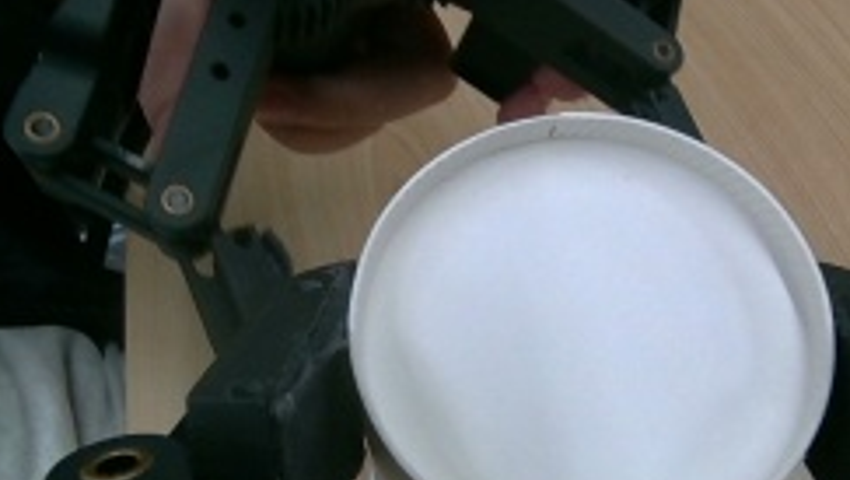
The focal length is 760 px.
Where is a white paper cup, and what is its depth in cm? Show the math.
Position in the image: (592, 320)
Edges: (373, 418), (831, 358)
Apparent size = √((831 - 373)² + (418 - 358)²) = 462 px
Real size ≈ 5.1 cm
Distance from the camera = focal length × real size / apparent size = 760 × 5.1 / 462 = 8.4 cm
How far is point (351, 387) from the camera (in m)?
0.087
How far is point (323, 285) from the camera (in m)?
0.094
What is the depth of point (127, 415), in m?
0.290
